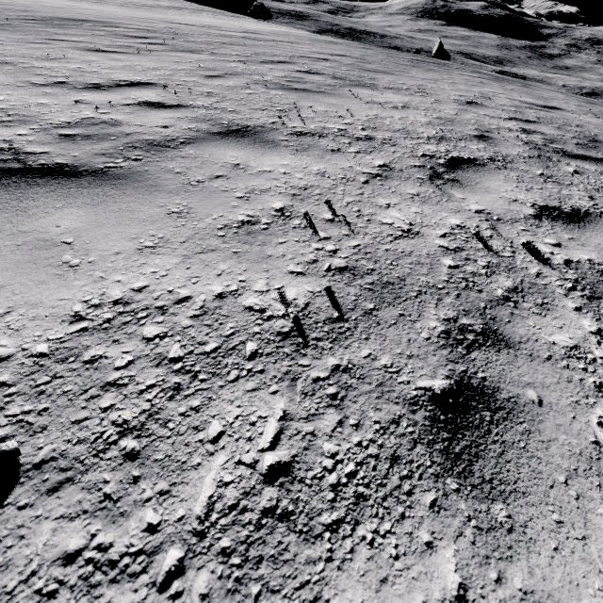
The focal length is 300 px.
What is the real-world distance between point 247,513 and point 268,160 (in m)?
2.50

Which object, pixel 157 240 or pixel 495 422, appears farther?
pixel 157 240

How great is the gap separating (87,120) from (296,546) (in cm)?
369

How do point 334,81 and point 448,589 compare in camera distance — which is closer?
point 448,589

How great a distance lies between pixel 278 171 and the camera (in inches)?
95.0

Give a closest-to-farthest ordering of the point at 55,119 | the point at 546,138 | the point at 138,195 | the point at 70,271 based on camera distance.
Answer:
the point at 70,271 → the point at 138,195 → the point at 55,119 → the point at 546,138

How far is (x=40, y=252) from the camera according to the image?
146 centimetres

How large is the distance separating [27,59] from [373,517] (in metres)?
7.09

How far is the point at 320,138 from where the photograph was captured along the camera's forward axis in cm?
314

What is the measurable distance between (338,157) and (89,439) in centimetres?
274

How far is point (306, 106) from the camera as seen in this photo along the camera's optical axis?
401 centimetres

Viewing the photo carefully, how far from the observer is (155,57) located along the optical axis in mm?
5797

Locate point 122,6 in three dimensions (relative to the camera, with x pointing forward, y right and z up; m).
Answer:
(20.78, -12.31, 20.36)

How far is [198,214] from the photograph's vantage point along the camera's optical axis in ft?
6.03

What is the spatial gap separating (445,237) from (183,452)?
1843mm

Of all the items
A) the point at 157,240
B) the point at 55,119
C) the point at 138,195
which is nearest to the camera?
the point at 157,240

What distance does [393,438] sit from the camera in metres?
0.97

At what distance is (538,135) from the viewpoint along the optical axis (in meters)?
4.49

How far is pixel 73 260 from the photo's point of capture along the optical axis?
4.71 feet

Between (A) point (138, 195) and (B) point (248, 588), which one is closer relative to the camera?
(B) point (248, 588)

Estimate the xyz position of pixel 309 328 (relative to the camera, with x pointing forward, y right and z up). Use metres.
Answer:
(1.27, 0.03, -0.11)

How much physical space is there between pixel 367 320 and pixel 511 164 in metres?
3.07

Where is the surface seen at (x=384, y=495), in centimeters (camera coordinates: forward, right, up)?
(86, 24, -55)
